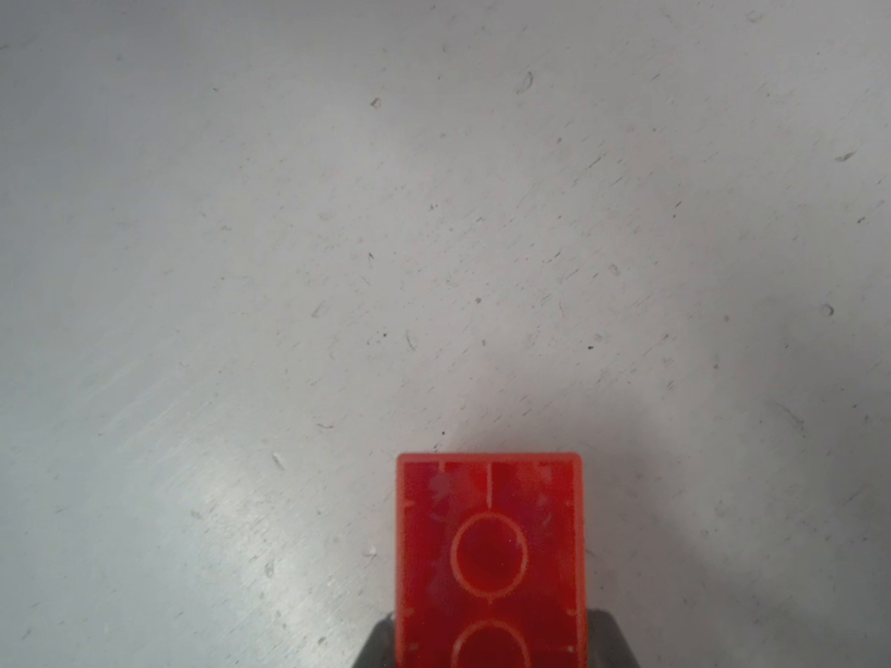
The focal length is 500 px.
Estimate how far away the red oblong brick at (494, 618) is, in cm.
7.6
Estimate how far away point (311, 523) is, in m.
0.130
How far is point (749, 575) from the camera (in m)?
0.126
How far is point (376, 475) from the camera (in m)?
0.132
